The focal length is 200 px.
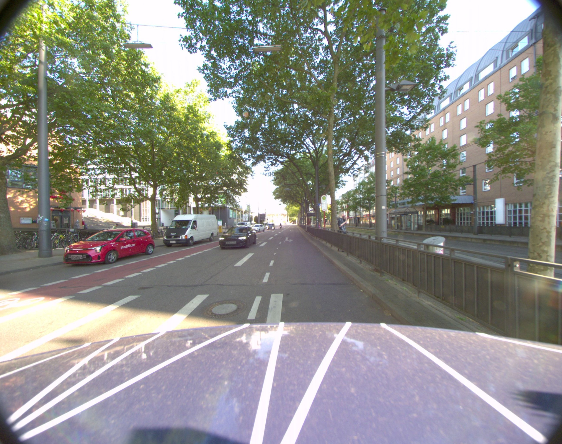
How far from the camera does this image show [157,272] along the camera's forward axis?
7221 millimetres

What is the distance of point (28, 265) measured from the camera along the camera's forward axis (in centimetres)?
832

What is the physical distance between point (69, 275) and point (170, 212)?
233ft

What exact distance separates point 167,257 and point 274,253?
5.73 m

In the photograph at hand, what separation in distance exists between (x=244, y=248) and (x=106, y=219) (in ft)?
194

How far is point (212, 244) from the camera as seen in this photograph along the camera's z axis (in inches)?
661

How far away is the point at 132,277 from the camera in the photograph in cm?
665

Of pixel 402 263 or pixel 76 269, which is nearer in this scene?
pixel 402 263

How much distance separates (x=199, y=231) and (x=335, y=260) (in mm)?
12145

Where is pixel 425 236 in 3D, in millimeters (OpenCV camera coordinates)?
(14431, 1254, 19884)

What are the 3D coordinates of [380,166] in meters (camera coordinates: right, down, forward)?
(2.52, -1.49, 5.07)

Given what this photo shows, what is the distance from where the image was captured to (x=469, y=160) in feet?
105

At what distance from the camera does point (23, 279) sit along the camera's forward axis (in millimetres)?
6734

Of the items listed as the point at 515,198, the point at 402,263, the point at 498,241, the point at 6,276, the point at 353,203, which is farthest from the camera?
the point at 353,203

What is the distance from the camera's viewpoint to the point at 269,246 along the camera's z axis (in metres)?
13.8

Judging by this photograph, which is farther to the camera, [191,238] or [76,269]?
[191,238]

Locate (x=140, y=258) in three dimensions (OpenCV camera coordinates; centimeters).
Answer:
(-742, 181, 1033)

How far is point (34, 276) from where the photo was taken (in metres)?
7.03

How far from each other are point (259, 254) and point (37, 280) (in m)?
7.95

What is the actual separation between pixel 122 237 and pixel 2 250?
23.1ft

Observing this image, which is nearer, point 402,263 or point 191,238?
point 402,263

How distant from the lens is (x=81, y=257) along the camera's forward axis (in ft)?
25.6

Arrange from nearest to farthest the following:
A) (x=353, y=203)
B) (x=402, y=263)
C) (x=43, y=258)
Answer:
1. (x=402, y=263)
2. (x=43, y=258)
3. (x=353, y=203)
